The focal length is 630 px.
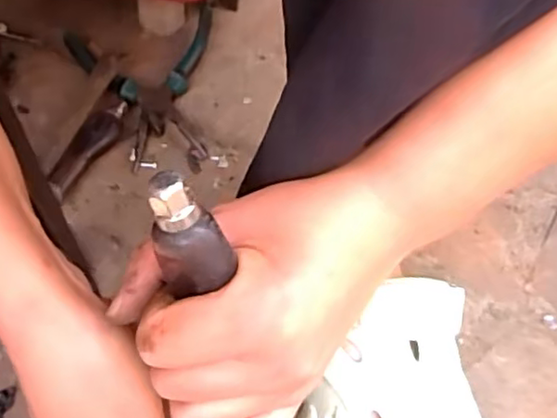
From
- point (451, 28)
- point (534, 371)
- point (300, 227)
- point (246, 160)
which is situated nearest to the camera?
point (451, 28)

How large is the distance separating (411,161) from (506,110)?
0.04 m

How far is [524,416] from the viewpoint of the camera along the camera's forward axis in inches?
17.43

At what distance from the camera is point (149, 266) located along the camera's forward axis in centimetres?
23.9

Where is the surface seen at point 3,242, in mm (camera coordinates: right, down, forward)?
(-109, 13, 241)

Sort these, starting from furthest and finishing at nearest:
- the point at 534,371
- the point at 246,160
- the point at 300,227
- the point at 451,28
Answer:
the point at 246,160 → the point at 534,371 → the point at 300,227 → the point at 451,28

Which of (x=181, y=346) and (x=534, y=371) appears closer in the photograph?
(x=181, y=346)

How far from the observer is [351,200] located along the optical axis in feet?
0.84

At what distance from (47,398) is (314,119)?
162 mm

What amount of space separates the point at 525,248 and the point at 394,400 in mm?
252

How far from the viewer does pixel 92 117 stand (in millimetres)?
523

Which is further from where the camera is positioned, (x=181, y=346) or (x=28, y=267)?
(x=28, y=267)

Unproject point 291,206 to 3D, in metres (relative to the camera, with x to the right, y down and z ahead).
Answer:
(0.004, -0.001, 0.250)

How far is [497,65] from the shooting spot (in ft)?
0.80

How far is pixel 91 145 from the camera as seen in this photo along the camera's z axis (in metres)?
0.51

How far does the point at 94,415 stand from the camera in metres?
0.27

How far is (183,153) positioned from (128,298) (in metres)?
0.32

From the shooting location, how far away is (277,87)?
0.59m

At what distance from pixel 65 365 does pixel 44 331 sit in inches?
0.70

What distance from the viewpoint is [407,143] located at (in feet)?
0.85

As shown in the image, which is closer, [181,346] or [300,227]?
[181,346]

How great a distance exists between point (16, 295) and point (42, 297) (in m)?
0.01

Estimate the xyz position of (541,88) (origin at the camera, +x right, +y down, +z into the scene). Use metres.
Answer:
(0.096, -0.045, 0.243)
